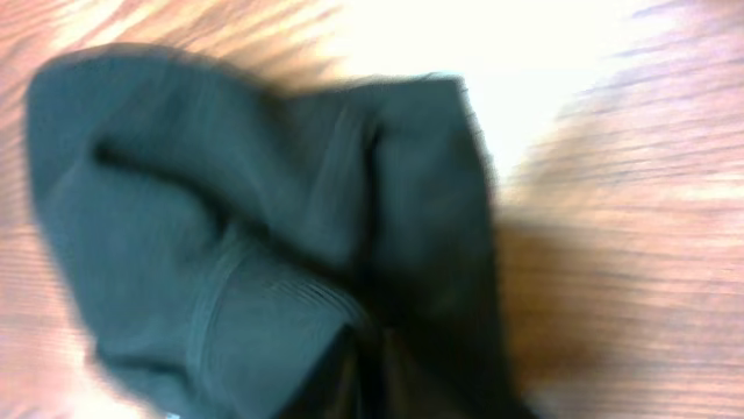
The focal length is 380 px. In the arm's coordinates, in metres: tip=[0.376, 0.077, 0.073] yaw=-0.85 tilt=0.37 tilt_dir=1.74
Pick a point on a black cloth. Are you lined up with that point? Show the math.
Black cloth: pixel (264, 220)
Going straight down, the gripper lands at: (422, 253)
Offset right in the picture ≈ -0.069 m
Offset up in the picture ≈ 0.011 m
Picture right, in the arm's axes = (cos(yaw), sin(yaw)) = (cos(-0.85), sin(-0.85)) = (0.660, -0.751)
Picture up, in the arm's axes = (-sin(yaw), cos(yaw)) = (0.751, 0.660)
Move = offset right × picture right + offset up × picture up = -0.069 × (0.660, -0.751) + 0.011 × (0.751, 0.660) = (-0.037, 0.059) m
Goal = tip + move = (0.376, 0.077) + (-0.037, 0.059) = (0.339, 0.136) m
Distance to move = √((-0.037)² + 0.059²) = 0.070 m
Lined up (within 0.02 m)? 0.070 ≥ 0.02, so no
